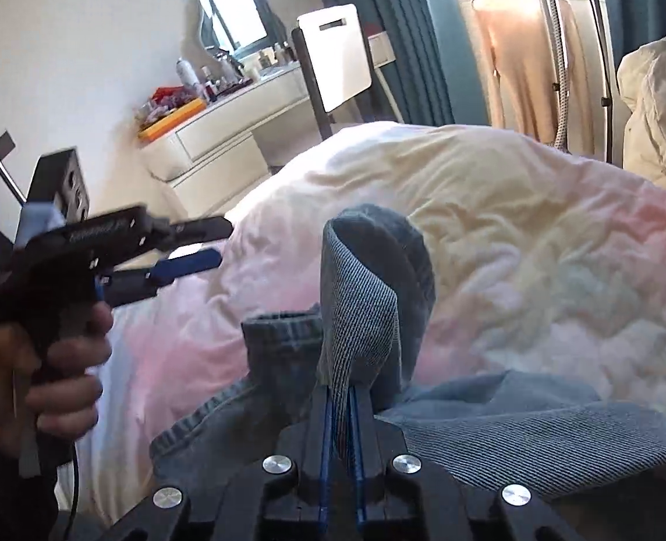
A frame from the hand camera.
What's the z-distance of the surface at 445,310 from the camera? -> It's about 27.8 cm away.
Depth reading at the surface at 501,183? -> The surface at 501,183 sits about 33.6 cm away.
Need depth of the surface at 30,292 from the camera. -> 14.9 cm, roughly.
Which one is farther, camera-wise: the surface at 286,124 or the surface at 138,344? -> The surface at 286,124 is further away.
what is distance of the surface at 225,158 to the camera -> It's about 115.8 cm away.
Depth of the surface at 183,175 from the viewer? -> Depth: 109.1 cm.
